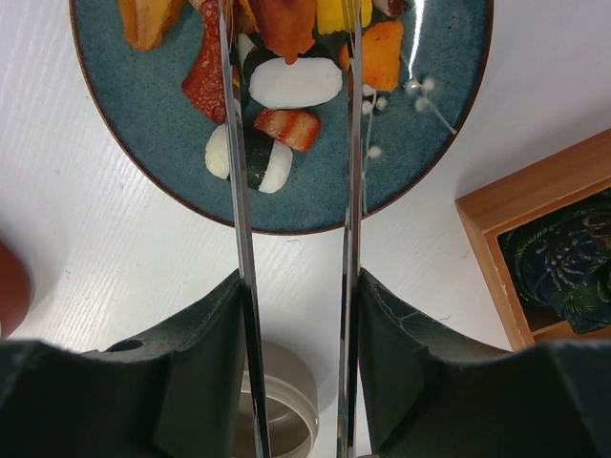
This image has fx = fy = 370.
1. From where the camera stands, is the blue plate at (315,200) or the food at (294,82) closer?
Pretty sure it's the food.
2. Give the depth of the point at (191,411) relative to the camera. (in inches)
About 2.6 in.
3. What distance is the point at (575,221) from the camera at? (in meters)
Looks like 0.206 m.
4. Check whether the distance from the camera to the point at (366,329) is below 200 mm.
Yes
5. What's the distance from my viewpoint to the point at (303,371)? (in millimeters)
About 304 mm.
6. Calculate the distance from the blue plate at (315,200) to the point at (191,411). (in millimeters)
Around 177 mm, point to point.
